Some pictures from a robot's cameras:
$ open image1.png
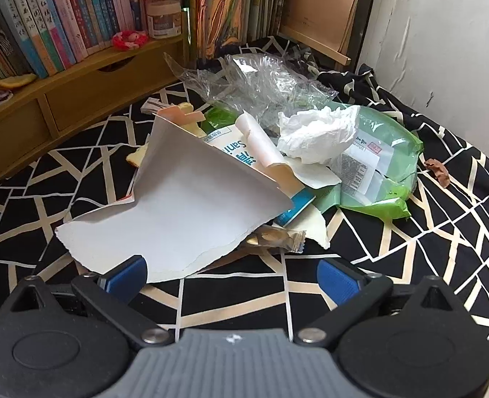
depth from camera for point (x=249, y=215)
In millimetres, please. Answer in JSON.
{"value_mm": 203}

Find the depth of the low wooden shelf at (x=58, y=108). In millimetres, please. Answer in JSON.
{"value_mm": 271}

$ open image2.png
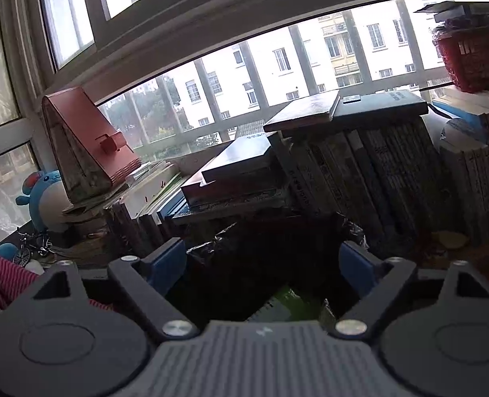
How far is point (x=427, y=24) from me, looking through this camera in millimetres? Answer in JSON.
{"value_mm": 414}

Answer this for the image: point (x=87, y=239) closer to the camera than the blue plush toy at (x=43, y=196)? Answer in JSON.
{"value": true}

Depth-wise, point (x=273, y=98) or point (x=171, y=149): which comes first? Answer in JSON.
{"value": "point (x=273, y=98)"}

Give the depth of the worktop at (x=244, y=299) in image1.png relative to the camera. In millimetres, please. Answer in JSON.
{"value_mm": 186}

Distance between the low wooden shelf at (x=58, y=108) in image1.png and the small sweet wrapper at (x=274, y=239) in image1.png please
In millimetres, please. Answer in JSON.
{"value_mm": 308}

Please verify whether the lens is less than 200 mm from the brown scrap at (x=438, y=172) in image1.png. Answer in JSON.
{"value": false}

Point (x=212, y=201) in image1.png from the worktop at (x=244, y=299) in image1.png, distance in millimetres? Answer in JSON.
{"value_mm": 80}

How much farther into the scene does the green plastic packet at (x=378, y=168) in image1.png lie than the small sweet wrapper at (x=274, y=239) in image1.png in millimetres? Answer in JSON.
{"value_mm": 94}

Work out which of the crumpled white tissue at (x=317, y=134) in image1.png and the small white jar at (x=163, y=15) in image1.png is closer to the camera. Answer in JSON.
{"value": "crumpled white tissue"}

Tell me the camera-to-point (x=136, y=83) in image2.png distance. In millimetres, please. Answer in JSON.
{"value_mm": 569}

